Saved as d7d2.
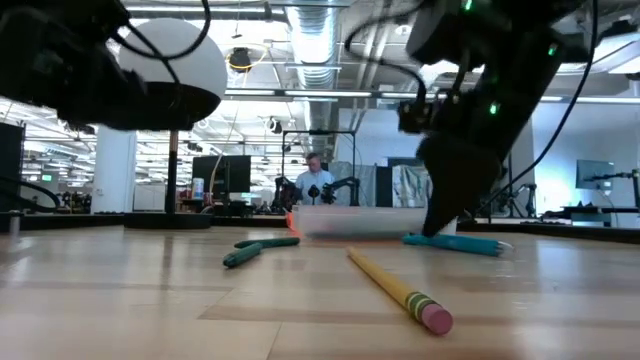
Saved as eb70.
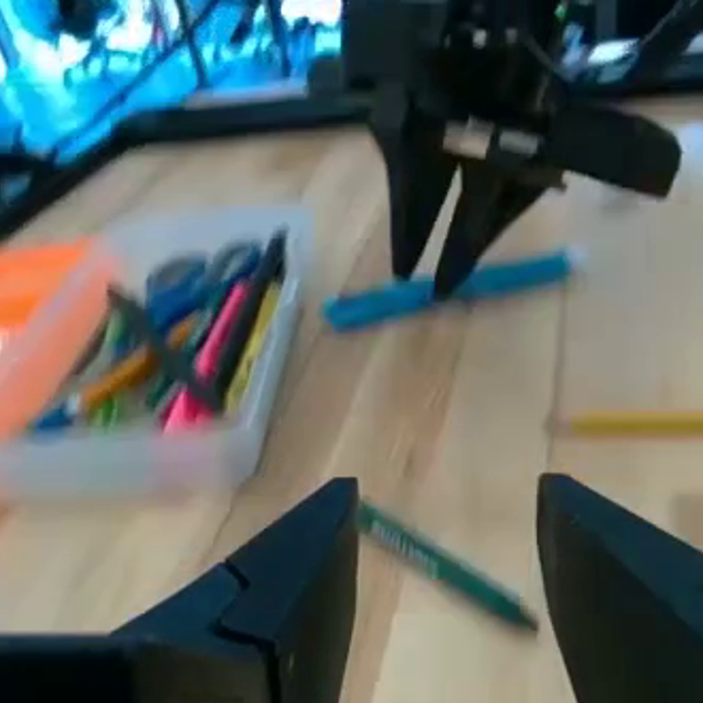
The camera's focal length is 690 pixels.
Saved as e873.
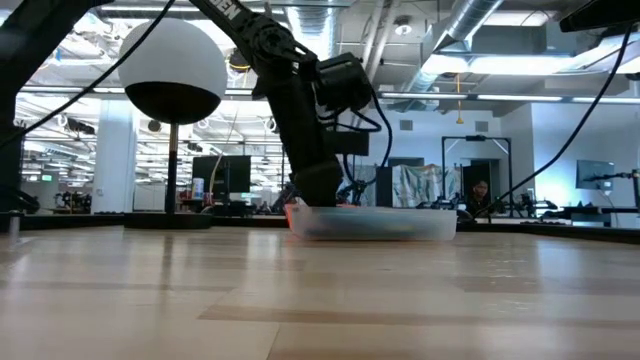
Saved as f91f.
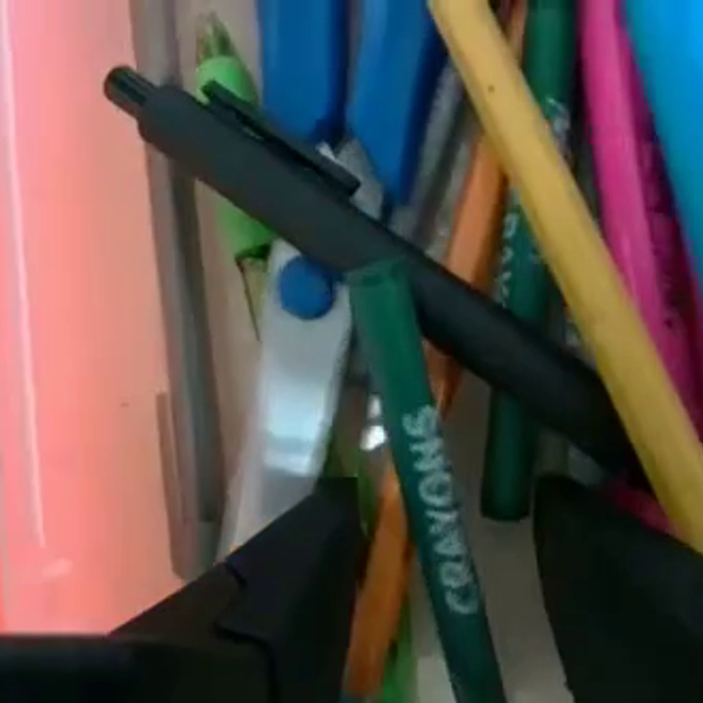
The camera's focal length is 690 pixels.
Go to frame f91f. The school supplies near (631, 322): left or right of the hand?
Right
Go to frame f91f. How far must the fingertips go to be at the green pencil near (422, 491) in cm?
~1.7 cm
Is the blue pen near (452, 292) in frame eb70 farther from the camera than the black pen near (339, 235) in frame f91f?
Yes
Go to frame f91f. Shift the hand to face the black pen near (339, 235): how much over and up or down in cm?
1.7 cm left, 4.3 cm up
